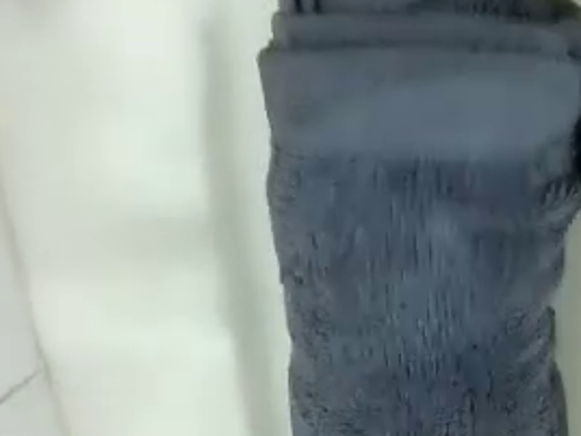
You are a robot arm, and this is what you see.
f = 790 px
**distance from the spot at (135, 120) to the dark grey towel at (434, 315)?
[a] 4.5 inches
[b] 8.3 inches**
a

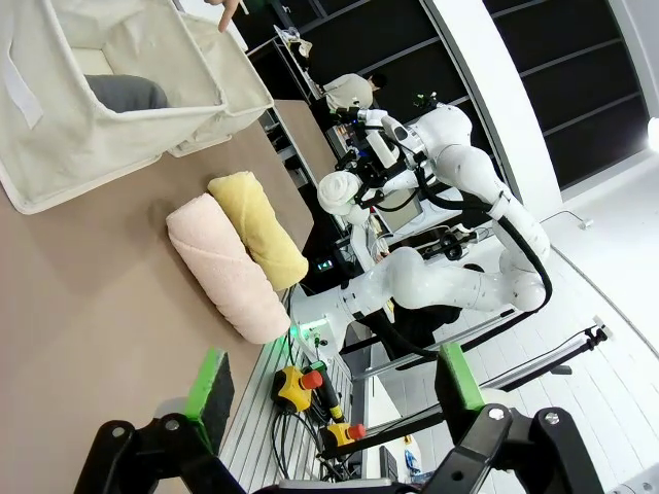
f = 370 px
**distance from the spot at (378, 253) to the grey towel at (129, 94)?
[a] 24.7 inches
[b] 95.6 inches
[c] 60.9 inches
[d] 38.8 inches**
b

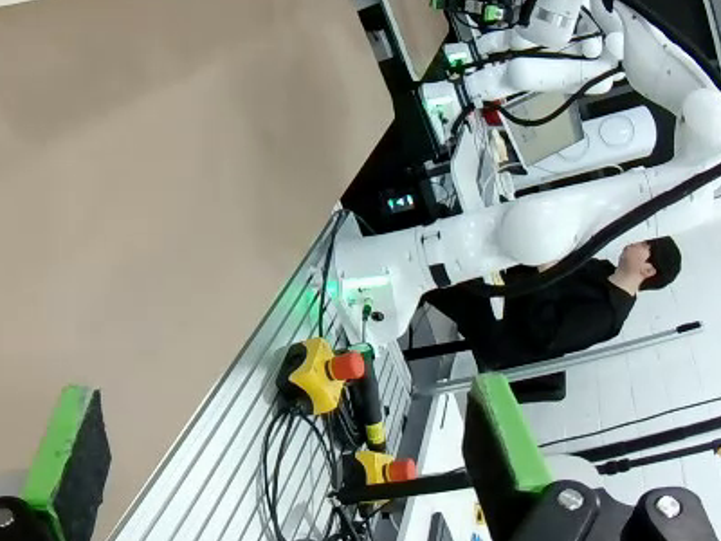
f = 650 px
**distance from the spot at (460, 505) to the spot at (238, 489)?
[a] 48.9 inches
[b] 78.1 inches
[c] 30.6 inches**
c

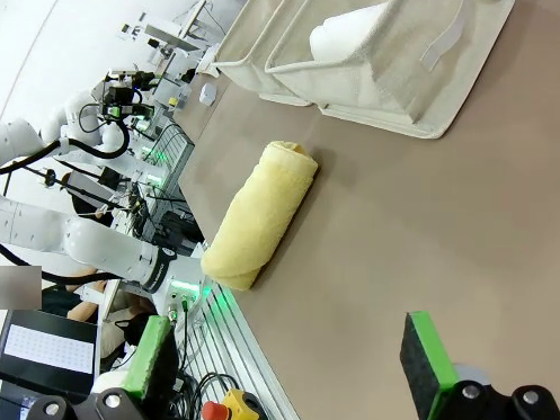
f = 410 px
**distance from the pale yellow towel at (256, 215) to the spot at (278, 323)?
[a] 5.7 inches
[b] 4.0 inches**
a

